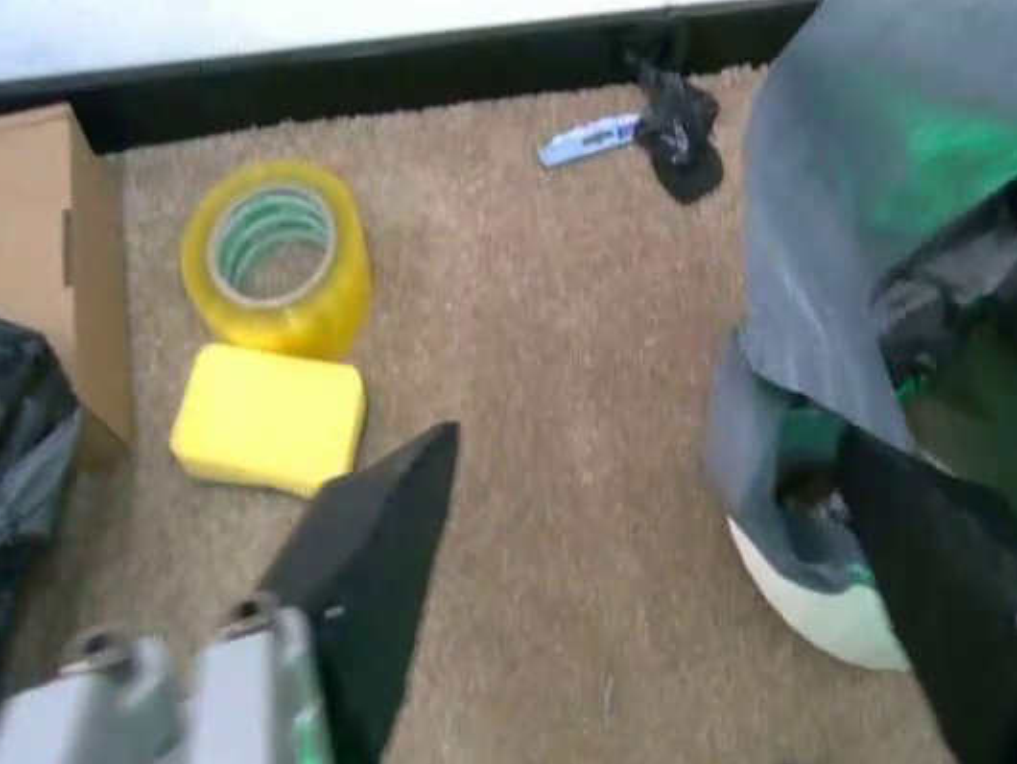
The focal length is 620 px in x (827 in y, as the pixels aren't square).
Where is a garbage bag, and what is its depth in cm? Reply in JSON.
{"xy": [33, 419], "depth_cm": 34.2}
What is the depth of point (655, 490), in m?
0.45
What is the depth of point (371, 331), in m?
0.47
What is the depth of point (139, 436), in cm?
42.7
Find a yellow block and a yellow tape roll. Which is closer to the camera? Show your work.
Yellow block: pixel (263, 419), depth ~ 41.0 cm
Yellow tape roll: pixel (267, 206), depth ~ 45.9 cm
Compare the depths: 41.0 < 45.9
Closer: yellow block
